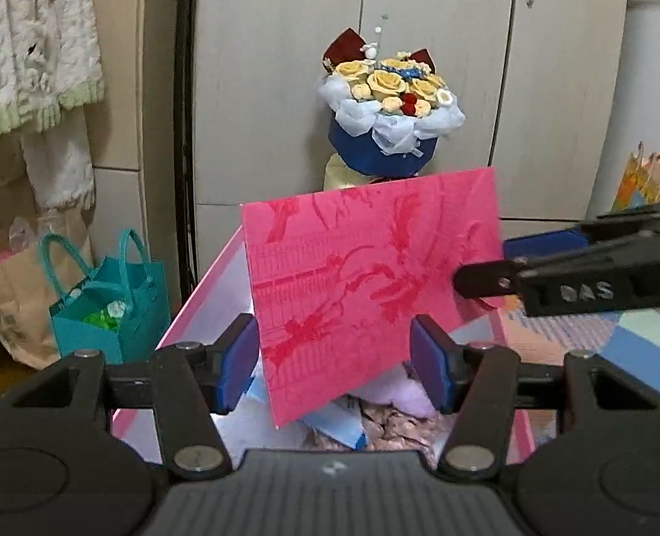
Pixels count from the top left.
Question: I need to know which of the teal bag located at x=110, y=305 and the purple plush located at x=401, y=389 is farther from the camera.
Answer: the teal bag

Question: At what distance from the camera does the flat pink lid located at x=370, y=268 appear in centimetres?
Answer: 19.8 centimetres

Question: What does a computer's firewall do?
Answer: It monitors network traffic and blocks connections that its rules don't allow.

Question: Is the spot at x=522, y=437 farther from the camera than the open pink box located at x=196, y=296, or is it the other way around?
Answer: the open pink box located at x=196, y=296

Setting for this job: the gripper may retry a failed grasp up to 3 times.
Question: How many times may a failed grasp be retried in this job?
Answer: Up to 3 times

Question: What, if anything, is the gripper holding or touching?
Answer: A flat, bright pink sheet

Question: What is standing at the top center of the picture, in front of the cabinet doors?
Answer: It is a bouquet of yellow and red flowers in a dark blue wrapping.

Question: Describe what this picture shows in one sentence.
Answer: A black gripper with blue-padded fingers is at a bright pink panel over an open box of soft items, with a bouquet, bags and pale cabinets behind.

